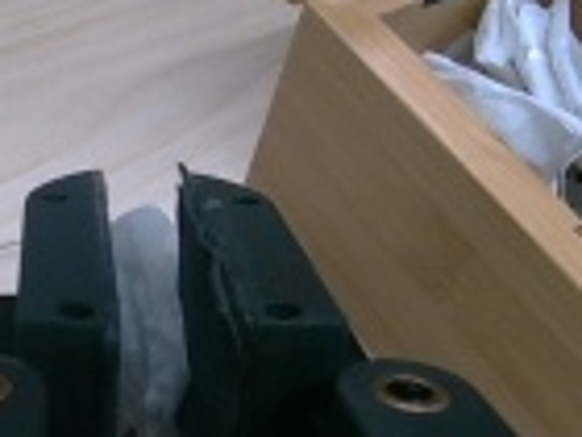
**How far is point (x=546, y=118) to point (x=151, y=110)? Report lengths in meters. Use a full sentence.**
The real-world distance between point (x=546, y=118) and point (x=151, y=110) is approximately 0.127 m.

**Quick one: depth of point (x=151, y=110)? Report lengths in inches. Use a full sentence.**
In this image, the depth of point (x=151, y=110) is roughly 11.5 in.

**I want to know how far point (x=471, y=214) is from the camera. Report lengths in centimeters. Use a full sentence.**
Point (x=471, y=214) appears at a camera distance of 20.5 cm.

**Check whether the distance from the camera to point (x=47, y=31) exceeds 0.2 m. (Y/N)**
Y

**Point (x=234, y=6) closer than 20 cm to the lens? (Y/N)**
N

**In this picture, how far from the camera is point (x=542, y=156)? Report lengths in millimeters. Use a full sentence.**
The distance between the lens and point (x=542, y=156) is 215 mm.

